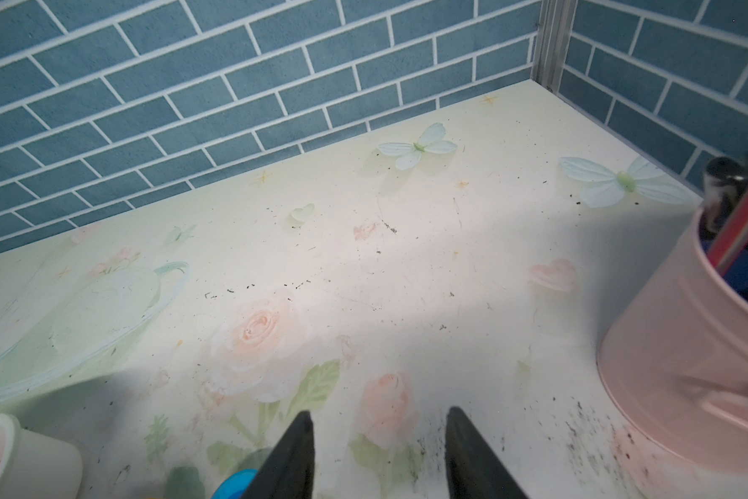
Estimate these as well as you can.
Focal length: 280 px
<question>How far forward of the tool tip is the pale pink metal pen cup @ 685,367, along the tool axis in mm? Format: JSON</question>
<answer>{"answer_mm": 34}</answer>
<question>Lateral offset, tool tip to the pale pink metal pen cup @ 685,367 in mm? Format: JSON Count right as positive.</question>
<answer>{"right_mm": 144}</answer>
